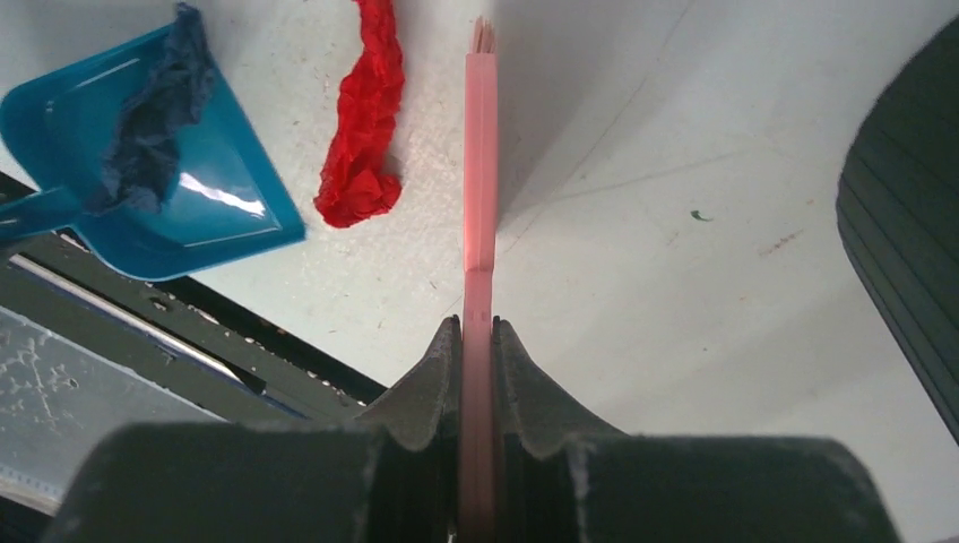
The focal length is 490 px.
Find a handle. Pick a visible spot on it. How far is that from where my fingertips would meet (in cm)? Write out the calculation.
Where the fingertips would meet: pixel (478, 327), depth ≈ 14.9 cm
Handle: pixel (44, 212), depth ≈ 26.3 cm
Forward = object depth - fingertip depth = 26.3 - 14.9 = 11.4 cm
Right of the fingertips ≈ -23.8 cm
Down from the fingertips ≈ -4.9 cm
Distance = √(forward² + right² + down²) = √(11.4² + (-23.8)² + (-4.9)²) = 26.8 cm
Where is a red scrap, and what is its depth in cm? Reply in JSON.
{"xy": [357, 195], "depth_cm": 25.7}
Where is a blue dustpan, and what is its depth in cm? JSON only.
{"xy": [227, 217], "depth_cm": 29.8}
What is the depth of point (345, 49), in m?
0.23
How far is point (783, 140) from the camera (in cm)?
22.5
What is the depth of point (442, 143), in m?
0.25
